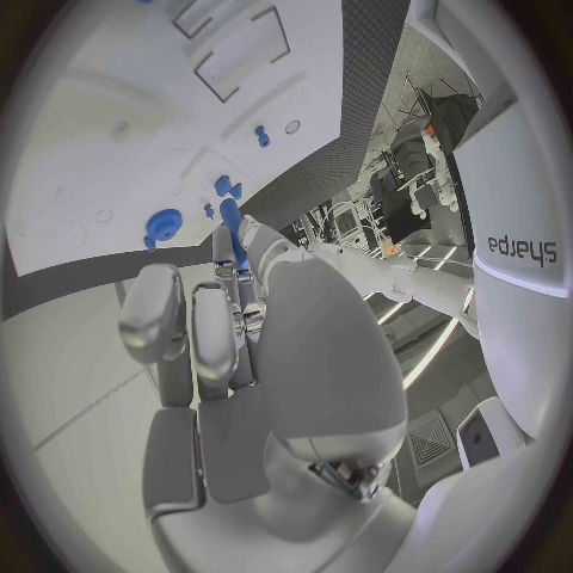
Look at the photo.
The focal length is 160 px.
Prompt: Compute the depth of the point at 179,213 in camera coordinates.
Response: approximately 0.222 meters

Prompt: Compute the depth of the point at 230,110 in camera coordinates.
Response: approximately 0.122 meters

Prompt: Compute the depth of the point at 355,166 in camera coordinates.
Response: approximately 0.410 meters

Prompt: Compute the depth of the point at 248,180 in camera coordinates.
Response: approximately 0.256 meters

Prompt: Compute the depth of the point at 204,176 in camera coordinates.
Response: approximately 0.187 meters

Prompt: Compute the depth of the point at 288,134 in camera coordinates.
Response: approximately 0.190 meters

